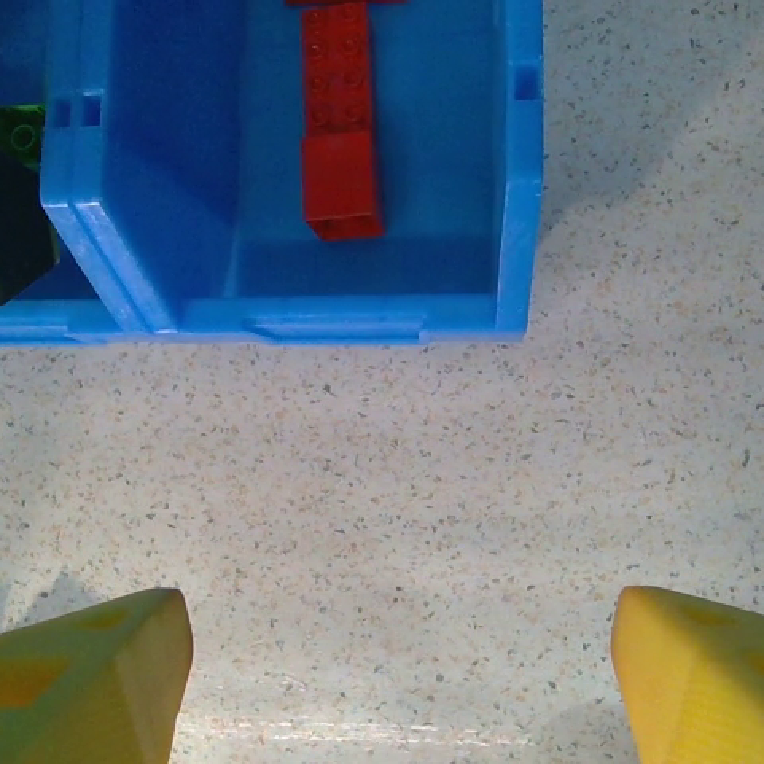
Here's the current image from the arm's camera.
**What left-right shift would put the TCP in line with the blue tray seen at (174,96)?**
Left: 88 mm

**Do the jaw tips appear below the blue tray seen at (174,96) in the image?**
Yes

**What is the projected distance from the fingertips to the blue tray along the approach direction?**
203 mm

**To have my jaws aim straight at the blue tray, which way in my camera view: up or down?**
Up

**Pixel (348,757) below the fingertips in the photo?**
Yes

